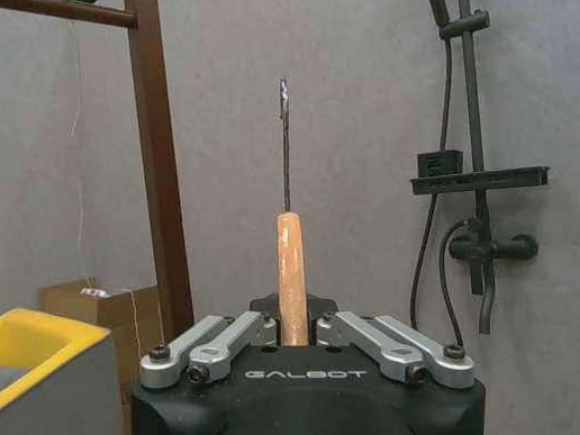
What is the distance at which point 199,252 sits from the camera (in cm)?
182.1

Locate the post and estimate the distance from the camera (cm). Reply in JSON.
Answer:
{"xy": [156, 159], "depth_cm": 63.1}

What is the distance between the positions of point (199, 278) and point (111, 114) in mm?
978

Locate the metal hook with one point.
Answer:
(284, 135)

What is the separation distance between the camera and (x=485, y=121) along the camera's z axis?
42.89 inches

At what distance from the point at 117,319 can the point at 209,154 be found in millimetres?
807

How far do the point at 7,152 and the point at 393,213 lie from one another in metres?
1.73

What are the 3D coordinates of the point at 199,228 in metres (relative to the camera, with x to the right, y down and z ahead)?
(-0.374, 0.046, 1.807)

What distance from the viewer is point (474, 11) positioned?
40.41 inches

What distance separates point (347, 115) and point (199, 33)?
2.511 feet

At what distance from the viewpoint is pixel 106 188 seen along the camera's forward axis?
7.216 ft

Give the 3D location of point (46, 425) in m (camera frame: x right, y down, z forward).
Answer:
(-0.721, 0.617, 1.279)

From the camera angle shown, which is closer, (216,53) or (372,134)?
(372,134)

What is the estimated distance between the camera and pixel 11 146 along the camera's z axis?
1.93 meters

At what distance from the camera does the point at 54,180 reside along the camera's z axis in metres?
2.04

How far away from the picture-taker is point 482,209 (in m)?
1.05

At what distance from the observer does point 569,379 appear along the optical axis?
3.406 feet

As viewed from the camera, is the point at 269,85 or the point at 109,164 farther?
the point at 109,164

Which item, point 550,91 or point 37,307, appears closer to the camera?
point 550,91
